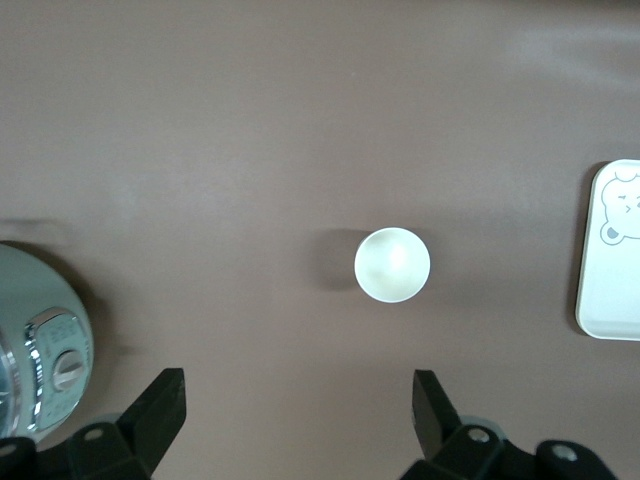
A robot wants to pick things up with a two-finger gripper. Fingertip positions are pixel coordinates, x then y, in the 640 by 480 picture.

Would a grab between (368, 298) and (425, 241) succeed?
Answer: Yes

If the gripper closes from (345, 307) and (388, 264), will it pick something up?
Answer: No

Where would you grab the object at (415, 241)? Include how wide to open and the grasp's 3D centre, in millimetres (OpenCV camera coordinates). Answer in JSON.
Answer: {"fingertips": [[363, 293], [412, 229]], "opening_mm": 90, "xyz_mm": [72, 19, 432]}

